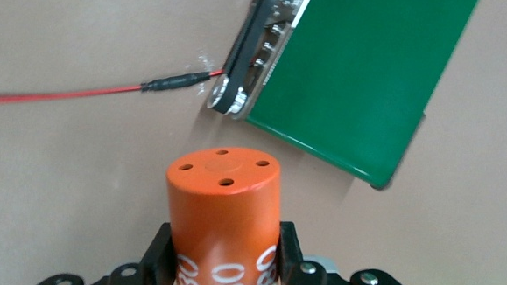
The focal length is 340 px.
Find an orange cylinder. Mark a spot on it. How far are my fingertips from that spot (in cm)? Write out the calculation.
Where the fingertips would meet: at (228, 240), depth ≈ 16.4 cm
Orange cylinder: at (222, 189), depth ≈ 11.8 cm
Forward = object depth - fingertip depth = 11.8 - 16.4 = -4.6 cm
Right of the fingertips ≈ 0.1 cm
Down from the fingertips ≈ -3.5 cm
Distance = √(forward² + right² + down²) = √((-4.6)² + 0.1² + (-3.5)²) = 5.8 cm
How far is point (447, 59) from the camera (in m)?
0.304
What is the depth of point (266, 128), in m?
0.264
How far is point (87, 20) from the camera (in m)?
0.272
